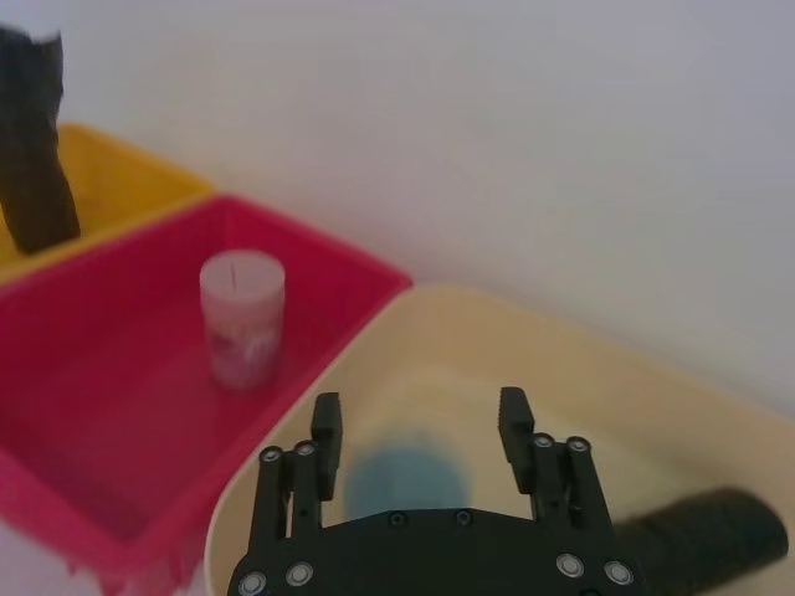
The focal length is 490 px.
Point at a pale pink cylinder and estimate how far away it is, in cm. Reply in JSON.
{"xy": [241, 282], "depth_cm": 29.2}
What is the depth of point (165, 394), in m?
0.313
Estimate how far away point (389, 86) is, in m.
0.375
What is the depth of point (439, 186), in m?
0.398
